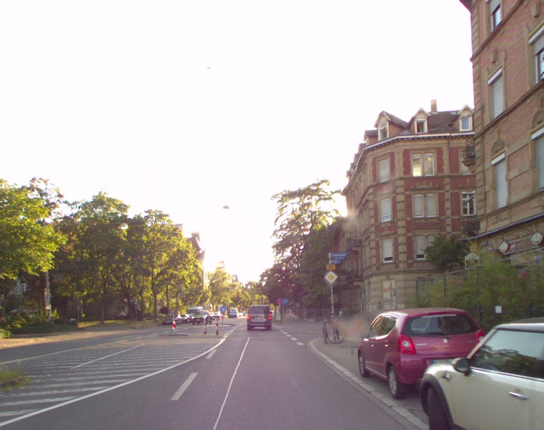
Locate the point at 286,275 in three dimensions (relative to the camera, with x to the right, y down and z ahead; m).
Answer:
(2.11, 9.21, 65.78)

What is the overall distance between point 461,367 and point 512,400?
0.83m

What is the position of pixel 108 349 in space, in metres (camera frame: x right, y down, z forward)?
(-6.33, 5.08, 15.74)

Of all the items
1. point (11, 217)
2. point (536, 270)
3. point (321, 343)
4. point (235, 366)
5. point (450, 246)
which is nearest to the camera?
point (235, 366)

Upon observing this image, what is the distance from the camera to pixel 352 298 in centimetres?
5258

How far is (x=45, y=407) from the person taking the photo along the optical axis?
6.00m

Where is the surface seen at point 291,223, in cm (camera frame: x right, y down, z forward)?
(243, 144, 5918)

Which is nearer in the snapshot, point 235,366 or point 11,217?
point 235,366

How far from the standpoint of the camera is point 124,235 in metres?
43.9

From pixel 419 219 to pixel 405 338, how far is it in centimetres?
3269

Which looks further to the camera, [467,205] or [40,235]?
[467,205]

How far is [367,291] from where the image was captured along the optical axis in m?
41.9

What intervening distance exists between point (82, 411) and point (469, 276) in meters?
13.2

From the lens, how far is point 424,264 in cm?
3678

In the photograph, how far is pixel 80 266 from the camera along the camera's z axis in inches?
1628

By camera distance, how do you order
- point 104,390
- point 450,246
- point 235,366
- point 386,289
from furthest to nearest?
point 386,289 → point 450,246 → point 235,366 → point 104,390

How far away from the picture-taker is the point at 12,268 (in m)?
27.8

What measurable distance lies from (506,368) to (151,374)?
25.7 feet

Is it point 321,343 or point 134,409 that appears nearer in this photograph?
point 134,409

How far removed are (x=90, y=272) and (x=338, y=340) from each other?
33.3 metres

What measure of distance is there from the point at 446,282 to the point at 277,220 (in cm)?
4434

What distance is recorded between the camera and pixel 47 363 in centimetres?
1145

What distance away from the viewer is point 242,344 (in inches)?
696
